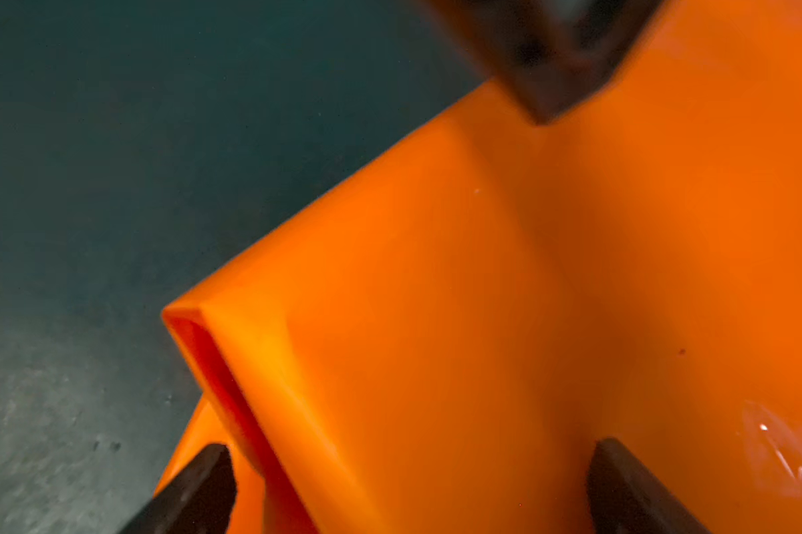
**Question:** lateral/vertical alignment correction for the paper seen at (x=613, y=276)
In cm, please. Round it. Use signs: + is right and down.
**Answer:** [6, -2]

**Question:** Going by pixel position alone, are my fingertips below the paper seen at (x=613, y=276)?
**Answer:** yes

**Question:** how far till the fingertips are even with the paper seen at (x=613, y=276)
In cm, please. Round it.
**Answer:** 4

